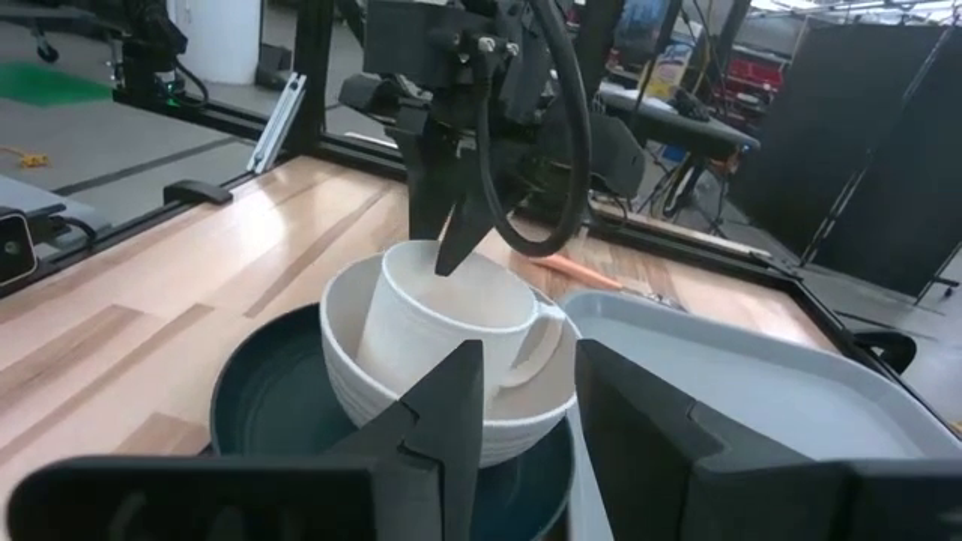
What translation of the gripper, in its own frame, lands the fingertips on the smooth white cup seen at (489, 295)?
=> Left by 0.7 cm, down by 5.3 cm, forward by 16.2 cm
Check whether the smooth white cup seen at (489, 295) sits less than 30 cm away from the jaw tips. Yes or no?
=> Yes
